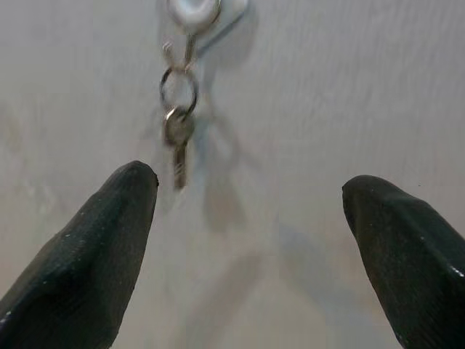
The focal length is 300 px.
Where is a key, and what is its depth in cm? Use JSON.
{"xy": [179, 125], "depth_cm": 18.7}
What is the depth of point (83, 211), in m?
0.071
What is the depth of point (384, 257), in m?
0.077
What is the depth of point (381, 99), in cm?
13.0
